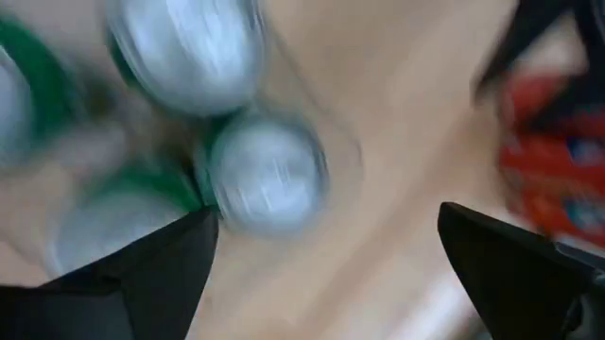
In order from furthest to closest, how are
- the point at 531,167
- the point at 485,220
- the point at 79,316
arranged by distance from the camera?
the point at 531,167 → the point at 485,220 → the point at 79,316

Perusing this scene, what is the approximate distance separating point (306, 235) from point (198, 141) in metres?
0.13

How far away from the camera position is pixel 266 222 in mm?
141

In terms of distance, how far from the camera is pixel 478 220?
0.296 ft

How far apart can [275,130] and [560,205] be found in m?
0.37

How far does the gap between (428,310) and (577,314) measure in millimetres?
352

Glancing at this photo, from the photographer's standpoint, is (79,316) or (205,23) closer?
(79,316)

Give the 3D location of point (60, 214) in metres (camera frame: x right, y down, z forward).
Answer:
(-0.173, 0.034, 0.220)

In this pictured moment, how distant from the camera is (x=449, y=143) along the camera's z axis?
32.9 centimetres

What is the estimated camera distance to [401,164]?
31.3 centimetres

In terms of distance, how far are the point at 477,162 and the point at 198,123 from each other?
0.997 feet

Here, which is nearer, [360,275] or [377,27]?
[377,27]

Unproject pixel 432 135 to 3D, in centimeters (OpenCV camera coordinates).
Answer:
(13.9, -3.4, 31.9)

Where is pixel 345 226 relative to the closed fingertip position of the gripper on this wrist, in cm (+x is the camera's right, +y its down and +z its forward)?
(3.5, 3.9, 19.5)

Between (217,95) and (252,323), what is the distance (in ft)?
0.78

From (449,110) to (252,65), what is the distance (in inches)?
10.08

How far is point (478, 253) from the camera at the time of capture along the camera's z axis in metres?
0.09

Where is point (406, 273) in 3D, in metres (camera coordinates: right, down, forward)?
(0.120, 0.118, 0.344)

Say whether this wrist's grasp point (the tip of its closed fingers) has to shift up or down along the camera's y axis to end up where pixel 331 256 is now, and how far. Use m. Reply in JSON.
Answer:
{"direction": "down", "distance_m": 0.069}

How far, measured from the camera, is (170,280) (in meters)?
0.08

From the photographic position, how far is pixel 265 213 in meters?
0.14

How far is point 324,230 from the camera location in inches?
11.72

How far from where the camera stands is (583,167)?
293mm

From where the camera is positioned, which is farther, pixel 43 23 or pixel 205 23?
pixel 43 23

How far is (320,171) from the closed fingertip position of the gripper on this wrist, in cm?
4.0

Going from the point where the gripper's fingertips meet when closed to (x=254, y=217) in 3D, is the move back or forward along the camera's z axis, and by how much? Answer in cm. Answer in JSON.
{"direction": "forward", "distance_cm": 2.9}

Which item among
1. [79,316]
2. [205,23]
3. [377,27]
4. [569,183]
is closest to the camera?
[79,316]
